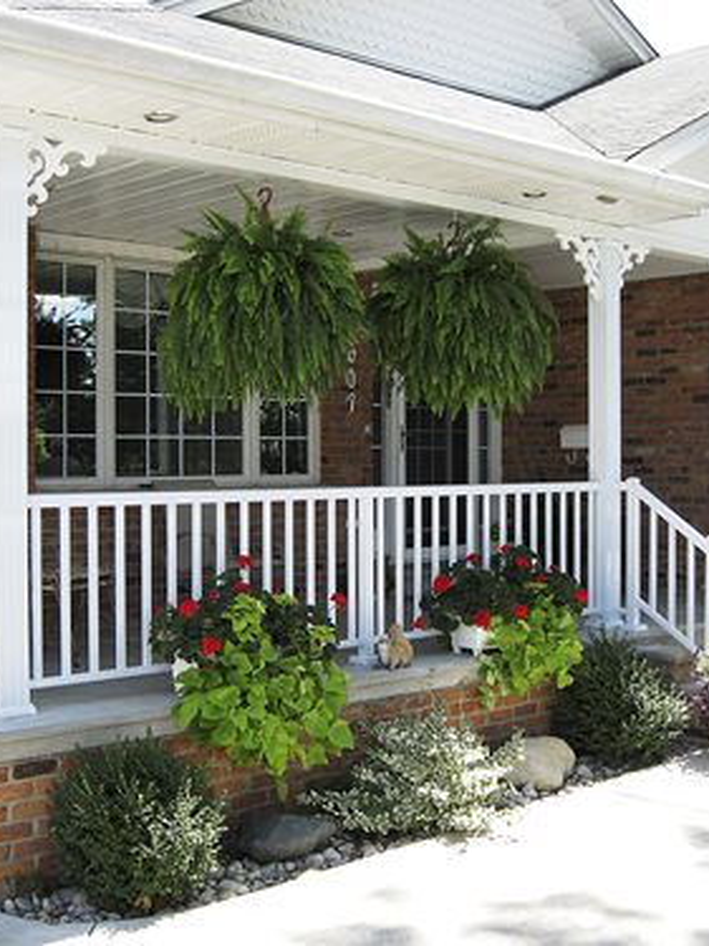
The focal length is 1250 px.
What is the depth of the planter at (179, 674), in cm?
523.0
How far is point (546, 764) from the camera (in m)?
6.18
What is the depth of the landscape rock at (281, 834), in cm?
518.8
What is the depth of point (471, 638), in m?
6.42
